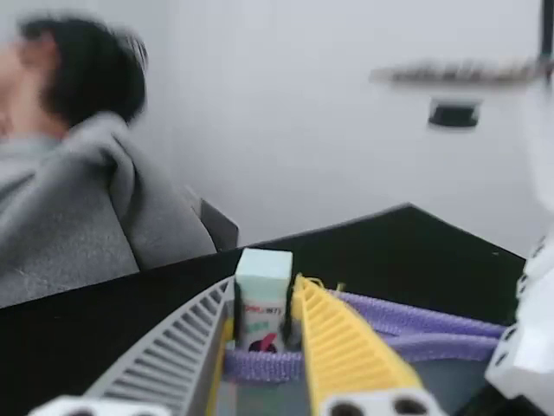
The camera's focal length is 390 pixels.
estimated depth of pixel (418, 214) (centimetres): 39.0
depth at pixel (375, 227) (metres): 0.366
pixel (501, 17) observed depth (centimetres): 53.0
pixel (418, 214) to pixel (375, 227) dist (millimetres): 56
